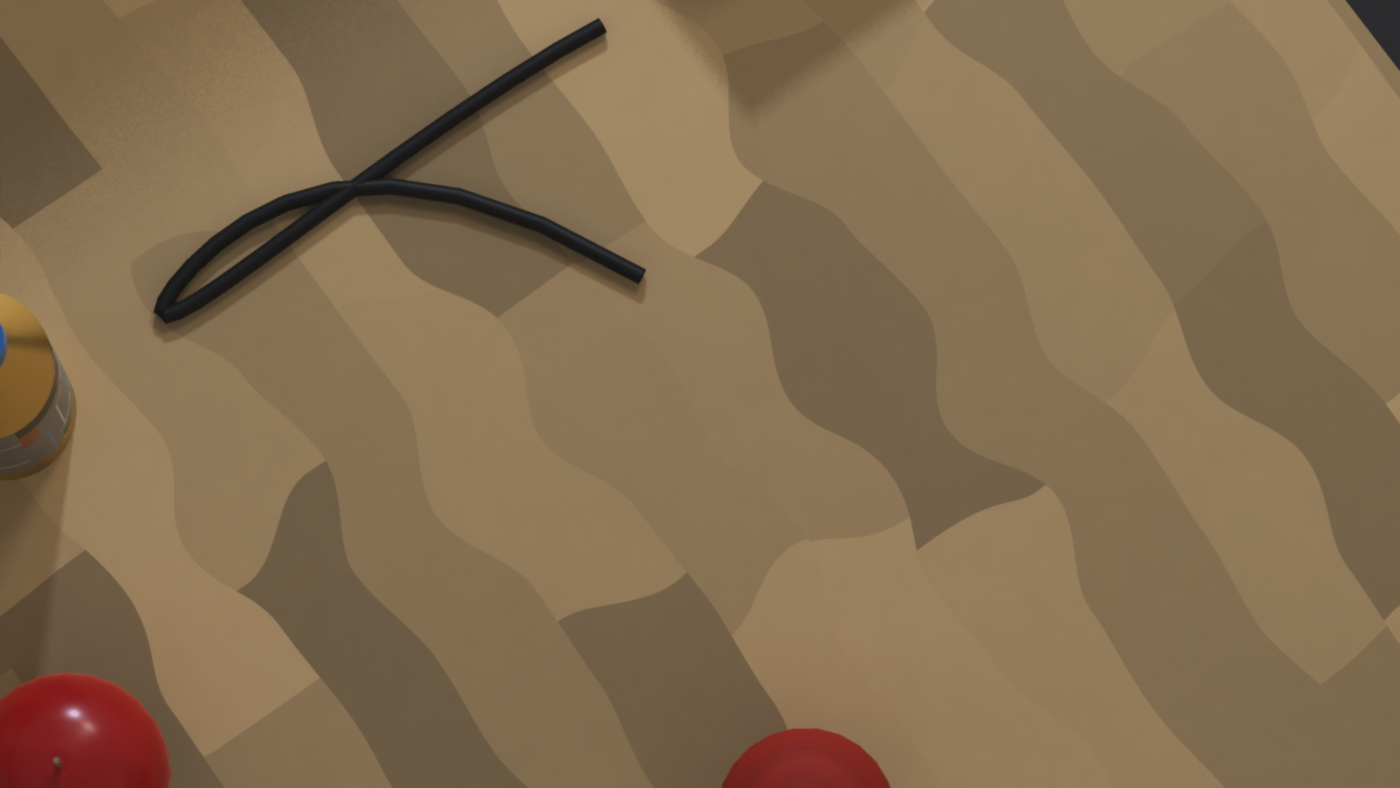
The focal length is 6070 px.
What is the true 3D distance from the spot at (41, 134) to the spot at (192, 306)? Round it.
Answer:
10 cm
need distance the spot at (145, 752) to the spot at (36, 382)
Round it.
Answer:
15 cm
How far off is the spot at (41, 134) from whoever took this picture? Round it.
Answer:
245 cm
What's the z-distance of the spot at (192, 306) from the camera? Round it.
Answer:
243 cm
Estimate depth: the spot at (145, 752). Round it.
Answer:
234 cm
